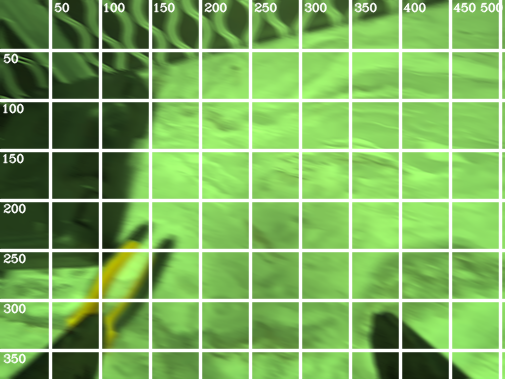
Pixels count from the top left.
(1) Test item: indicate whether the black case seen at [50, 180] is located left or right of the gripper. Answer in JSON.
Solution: {"estimate": "left"}
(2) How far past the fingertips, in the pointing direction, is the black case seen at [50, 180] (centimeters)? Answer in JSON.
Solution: {"estimate_cm": 19.0}
